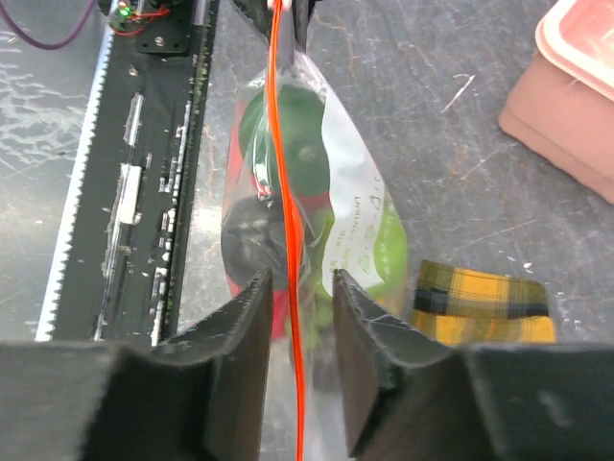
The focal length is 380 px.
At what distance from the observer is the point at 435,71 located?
0.467 metres

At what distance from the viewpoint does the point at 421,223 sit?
0.415 metres

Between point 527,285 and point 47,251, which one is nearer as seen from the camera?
point 527,285

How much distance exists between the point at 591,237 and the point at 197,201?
0.440 m

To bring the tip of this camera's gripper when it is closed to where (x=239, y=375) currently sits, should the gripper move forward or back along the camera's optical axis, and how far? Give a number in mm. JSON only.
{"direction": "back", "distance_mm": 70}

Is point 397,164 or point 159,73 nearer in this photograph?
point 397,164

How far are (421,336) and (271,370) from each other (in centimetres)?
32.2

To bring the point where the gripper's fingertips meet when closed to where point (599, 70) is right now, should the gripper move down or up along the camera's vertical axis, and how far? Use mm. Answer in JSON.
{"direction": "up", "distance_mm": 144}

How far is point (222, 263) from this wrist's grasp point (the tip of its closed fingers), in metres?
0.275

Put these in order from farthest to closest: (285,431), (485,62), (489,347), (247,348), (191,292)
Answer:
(485,62), (191,292), (285,431), (247,348), (489,347)

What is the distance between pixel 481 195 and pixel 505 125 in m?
0.087

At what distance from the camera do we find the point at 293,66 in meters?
0.172

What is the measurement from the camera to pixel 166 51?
47.5 cm

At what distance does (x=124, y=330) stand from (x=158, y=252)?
8.9cm

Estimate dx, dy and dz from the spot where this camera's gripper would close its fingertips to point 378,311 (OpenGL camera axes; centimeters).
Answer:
(2.1, -0.4, 5.1)

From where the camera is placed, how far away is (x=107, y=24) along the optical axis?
49.0 centimetres

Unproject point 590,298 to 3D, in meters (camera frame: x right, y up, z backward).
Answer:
(0.298, -0.070, -0.389)

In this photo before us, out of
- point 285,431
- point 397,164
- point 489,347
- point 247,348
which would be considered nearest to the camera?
point 489,347

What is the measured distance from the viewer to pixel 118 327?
1.282 ft

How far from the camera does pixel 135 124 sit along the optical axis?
454 millimetres

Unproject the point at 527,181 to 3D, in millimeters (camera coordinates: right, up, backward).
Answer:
(252, 58, -426)

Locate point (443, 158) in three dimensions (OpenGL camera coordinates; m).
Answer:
(0.159, 0.085, -0.435)

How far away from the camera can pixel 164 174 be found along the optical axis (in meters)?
0.439

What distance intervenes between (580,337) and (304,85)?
0.390 m

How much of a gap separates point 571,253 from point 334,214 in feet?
1.190

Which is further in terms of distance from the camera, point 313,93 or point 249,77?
point 249,77

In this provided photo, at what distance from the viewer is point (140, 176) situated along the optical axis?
0.437 metres
